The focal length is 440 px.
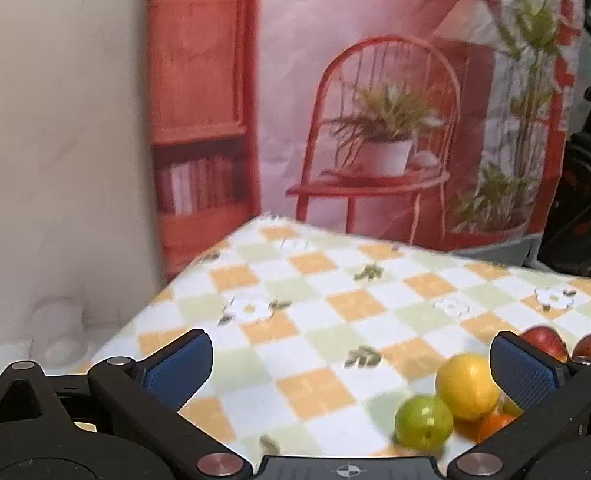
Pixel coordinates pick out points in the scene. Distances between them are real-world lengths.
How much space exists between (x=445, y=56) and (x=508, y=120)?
1.007 feet

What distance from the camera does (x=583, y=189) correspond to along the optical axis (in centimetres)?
125.1

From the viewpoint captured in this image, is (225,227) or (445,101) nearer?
(225,227)

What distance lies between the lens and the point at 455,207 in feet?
3.805

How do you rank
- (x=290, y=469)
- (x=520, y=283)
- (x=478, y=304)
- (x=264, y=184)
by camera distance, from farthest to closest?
1. (x=264, y=184)
2. (x=520, y=283)
3. (x=478, y=304)
4. (x=290, y=469)

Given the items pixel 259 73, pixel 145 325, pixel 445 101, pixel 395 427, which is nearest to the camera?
pixel 395 427

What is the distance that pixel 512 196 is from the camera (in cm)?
122.8

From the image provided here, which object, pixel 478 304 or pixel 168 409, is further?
pixel 478 304

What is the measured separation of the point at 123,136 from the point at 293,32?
1.653 feet

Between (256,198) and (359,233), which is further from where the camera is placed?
(359,233)

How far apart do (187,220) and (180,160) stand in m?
0.125

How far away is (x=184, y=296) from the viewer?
1.679ft

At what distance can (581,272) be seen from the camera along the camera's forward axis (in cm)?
132.8

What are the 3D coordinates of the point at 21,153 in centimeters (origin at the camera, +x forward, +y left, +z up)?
(95.0, 70.3, 21.1)

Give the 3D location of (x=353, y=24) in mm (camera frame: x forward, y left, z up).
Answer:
(839, -112, 450)

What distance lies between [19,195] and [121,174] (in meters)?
0.292

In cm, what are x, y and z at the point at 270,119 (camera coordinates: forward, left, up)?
(86.5, 5.4, 24.1)

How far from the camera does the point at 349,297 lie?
519 millimetres

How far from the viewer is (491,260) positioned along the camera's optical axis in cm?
130.8

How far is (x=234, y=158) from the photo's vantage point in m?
0.869

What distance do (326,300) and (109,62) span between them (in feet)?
2.700

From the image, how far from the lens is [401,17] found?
0.869 m

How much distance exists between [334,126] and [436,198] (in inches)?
14.52
